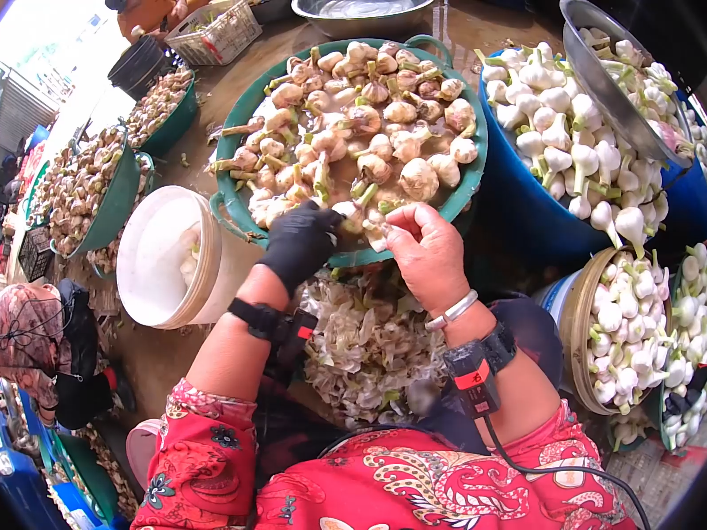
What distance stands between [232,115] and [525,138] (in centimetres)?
60.7

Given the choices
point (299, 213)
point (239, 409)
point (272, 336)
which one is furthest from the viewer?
point (299, 213)

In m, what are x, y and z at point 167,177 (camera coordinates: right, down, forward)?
(-0.844, -0.391, 0.976)

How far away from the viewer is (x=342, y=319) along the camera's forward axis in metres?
0.639

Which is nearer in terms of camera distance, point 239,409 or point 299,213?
point 239,409

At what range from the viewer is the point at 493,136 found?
0.441 m

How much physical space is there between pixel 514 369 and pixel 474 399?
60 millimetres

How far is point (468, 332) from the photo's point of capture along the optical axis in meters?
0.222

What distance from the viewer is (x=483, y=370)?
0.185 meters

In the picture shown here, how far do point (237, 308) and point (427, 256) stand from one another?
20.6 cm

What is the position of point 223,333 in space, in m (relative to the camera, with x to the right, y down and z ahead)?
(-0.137, 0.074, 0.257)

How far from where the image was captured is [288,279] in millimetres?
297

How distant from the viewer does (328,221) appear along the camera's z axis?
0.344 meters

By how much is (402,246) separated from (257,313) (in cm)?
16.3

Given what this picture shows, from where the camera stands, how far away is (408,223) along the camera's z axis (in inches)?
11.07

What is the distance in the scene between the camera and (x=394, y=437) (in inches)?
12.46

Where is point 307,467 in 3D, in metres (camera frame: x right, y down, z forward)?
(-0.044, 0.202, 0.212)

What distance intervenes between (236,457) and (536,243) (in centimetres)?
70.4

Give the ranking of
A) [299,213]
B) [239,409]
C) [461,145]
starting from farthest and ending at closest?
[461,145]
[299,213]
[239,409]

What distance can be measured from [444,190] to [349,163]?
6.76 inches

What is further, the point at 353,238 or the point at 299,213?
the point at 353,238

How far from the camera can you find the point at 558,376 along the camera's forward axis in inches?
9.62
